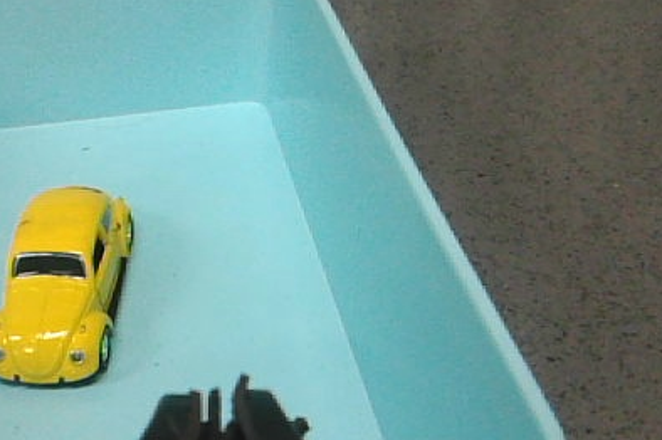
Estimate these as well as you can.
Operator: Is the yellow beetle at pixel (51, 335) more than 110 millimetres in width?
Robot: no
